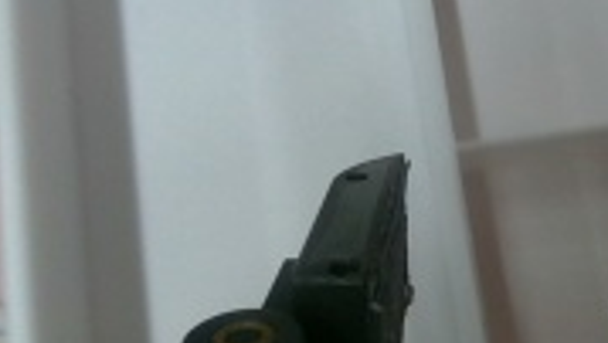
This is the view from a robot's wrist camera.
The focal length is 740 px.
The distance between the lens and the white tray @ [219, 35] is 164mm.
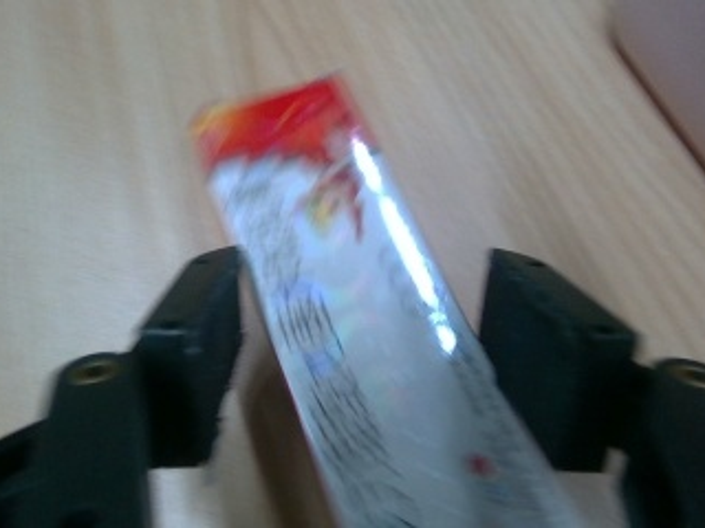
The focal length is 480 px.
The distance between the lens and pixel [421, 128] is 149mm.
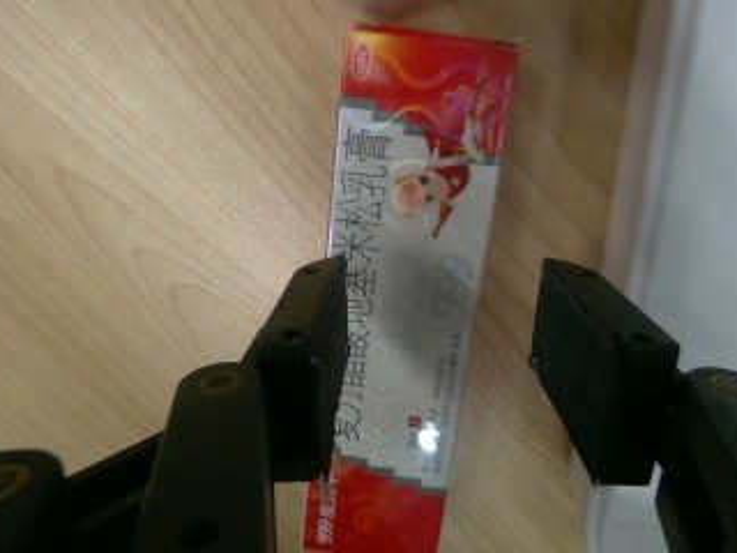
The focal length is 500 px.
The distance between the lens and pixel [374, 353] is 129mm.
